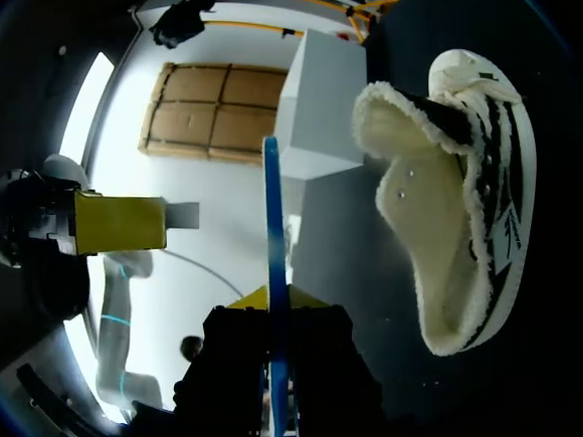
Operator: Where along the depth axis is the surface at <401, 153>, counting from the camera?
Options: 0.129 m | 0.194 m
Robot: 0.129 m
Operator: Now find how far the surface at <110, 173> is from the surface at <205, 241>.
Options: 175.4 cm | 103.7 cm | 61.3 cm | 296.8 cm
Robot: 103.7 cm
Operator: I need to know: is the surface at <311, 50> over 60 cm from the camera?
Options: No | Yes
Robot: No
